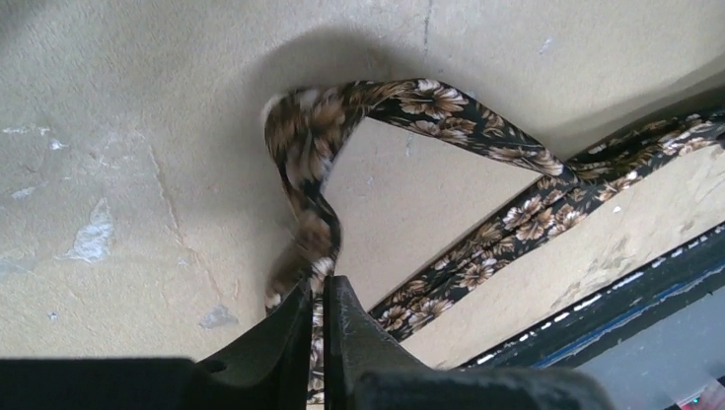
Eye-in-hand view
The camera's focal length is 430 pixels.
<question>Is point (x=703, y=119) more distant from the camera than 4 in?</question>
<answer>yep</answer>
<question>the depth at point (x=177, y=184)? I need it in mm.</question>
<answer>approx. 150 mm</answer>
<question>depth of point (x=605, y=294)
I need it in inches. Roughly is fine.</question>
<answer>approx. 14 in</answer>
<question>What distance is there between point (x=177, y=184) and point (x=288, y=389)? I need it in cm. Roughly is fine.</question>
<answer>approx. 9 cm</answer>
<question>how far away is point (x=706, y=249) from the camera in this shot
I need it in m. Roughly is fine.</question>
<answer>approx. 0.37 m</answer>
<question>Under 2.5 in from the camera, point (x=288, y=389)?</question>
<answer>nope</answer>
